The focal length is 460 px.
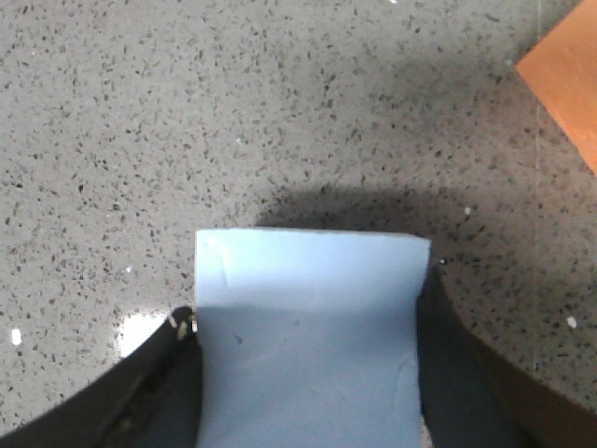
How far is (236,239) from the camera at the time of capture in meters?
0.112

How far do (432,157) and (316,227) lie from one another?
0.050m

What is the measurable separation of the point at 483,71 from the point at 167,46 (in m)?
0.122

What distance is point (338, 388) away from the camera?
10.9cm

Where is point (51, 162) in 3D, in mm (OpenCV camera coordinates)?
(-98, -20, 186)

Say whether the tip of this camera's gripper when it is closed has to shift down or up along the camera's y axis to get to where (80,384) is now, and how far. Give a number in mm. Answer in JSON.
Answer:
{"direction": "down", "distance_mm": 34}

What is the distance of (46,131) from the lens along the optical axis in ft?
0.613

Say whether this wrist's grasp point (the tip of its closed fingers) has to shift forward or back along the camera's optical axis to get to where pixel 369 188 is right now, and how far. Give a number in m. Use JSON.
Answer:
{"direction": "forward", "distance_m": 0.057}

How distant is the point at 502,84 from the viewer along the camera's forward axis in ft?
0.559

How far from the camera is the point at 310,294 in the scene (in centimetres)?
11.1

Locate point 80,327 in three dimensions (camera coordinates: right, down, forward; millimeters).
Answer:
(-84, 45, 181)

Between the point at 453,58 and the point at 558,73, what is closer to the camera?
the point at 558,73

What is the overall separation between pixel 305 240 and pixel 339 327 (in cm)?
2.2

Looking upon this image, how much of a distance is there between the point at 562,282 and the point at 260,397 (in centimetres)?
11.9

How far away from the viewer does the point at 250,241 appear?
0.112 meters

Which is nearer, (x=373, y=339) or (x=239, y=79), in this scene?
(x=373, y=339)

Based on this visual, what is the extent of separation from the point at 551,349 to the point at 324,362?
0.101m

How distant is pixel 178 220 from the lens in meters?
0.180

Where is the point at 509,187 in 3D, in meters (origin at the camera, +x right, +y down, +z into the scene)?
(0.078, -0.009, 0.169)

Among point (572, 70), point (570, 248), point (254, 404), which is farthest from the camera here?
point (570, 248)

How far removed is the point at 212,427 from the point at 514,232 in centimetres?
12.3

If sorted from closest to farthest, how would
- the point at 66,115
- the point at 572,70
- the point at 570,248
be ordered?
the point at 572,70 → the point at 570,248 → the point at 66,115

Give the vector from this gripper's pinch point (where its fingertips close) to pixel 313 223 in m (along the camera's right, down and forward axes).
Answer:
(0.004, -0.028, 0.058)

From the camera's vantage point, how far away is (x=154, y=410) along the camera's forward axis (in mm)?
84

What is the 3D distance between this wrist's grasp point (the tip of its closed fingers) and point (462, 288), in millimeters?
78

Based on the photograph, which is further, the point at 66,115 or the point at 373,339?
the point at 66,115

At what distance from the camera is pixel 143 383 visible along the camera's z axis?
81mm
